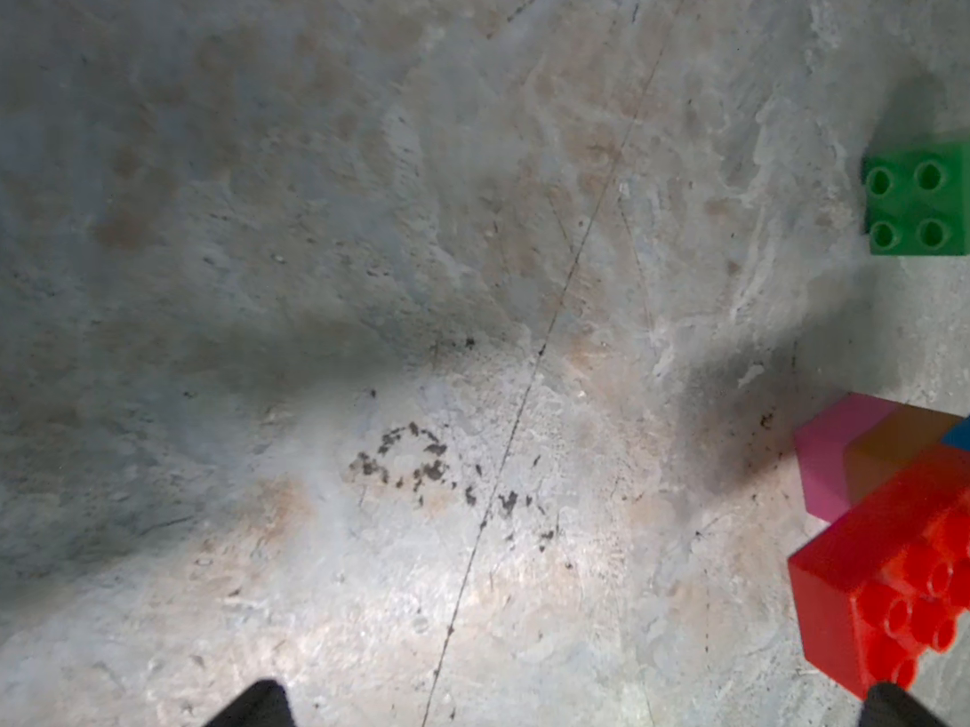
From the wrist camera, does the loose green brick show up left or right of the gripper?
right
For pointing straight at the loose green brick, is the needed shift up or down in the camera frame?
up
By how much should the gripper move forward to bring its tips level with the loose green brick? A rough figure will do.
121 mm
